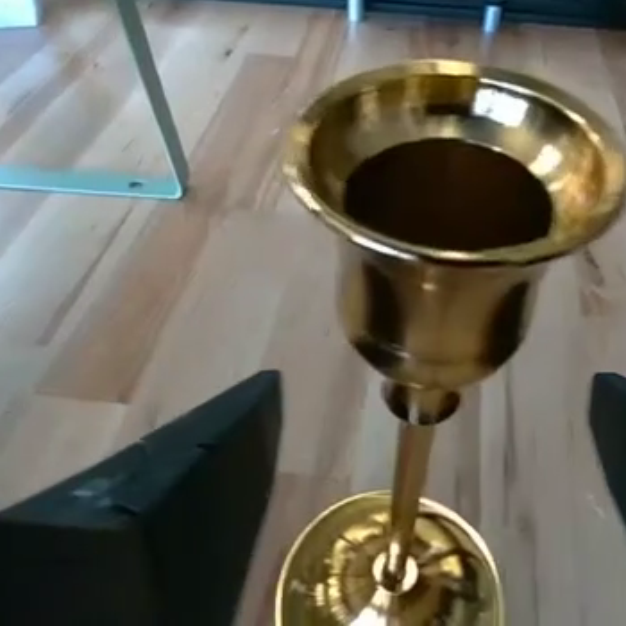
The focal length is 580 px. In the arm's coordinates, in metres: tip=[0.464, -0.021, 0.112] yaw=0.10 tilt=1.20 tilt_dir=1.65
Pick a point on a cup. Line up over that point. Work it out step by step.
Cup: pixel (456, 176)
Spot straight below the gripper: (440, 410)
Offset right in the image ≈ -0.004 m
Offset up in the image ≈ -0.006 m, after correcting for the viewing angle (in raw pixels, the point is above the landing spot)
Image right, in the arm's axes = (cos(yaw), sin(yaw)) = (cos(0.10), sin(0.10)) = (0.995, 0.100)
Image up, in the arm's axes = (-sin(yaw), cos(yaw)) = (-0.100, 0.995)
Move = offset right · image right + offset up · image up = -0.004 · (0.995, 0.100) + (-0.006) · (-0.100, 0.995) = (-0.003, -0.006) m
Goal = tip + move = (0.464, -0.021) + (-0.003, -0.006) = (0.461, -0.027) m
Distance to move = √((-0.003)² + (-0.006)²) = 0.007 m
Lined up to begin with (within 0.02 m)? 0.007 < 0.02, so yes
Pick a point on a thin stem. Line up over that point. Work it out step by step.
Thin stem: pixel (415, 464)
Spot straight below the gripper: (440, 410)
Offset right in the image ≈ -0.005 m
Offset up in the image ≈ -0.011 m
Image right, in the arm's axes = (cos(yaw), sin(yaw)) = (cos(0.10), sin(0.10)) = (0.995, 0.100)
Image up, in the arm's axes = (-sin(yaw), cos(yaw)) = (-0.100, 0.995)
Move = offset right · image right + offset up · image up = -0.005 · (0.995, 0.100) + (-0.011) · (-0.100, 0.995) = (-0.004, -0.011) m
Goal = tip + move = (0.464, -0.021) + (-0.004, -0.011) = (0.460, -0.032) m
Distance to move = √((-0.004)² + (-0.011)²) = 0.012 m
Lined up to begin with (within 0.02 m)? 0.012 < 0.02, so yes
